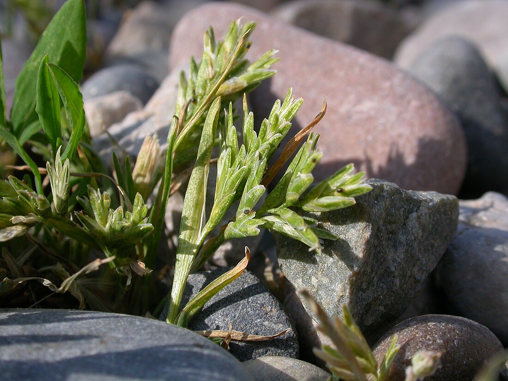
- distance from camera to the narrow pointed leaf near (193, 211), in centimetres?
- 11.5 cm
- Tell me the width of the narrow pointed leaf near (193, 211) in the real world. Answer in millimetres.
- 3 mm
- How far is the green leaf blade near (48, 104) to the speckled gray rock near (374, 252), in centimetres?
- 5.8 cm
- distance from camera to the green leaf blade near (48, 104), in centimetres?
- 11.8 cm
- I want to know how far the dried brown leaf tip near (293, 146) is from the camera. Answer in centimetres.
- 11.8 cm
